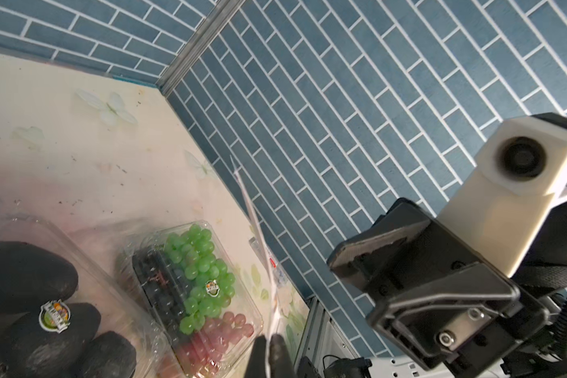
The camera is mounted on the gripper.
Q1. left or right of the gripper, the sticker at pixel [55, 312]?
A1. Left, as far as I can tell.

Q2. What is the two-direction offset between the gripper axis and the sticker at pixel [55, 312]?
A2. Go 171 millimetres to the left and 96 millimetres down.

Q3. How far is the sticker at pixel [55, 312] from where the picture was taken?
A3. Roughly 218 millimetres.

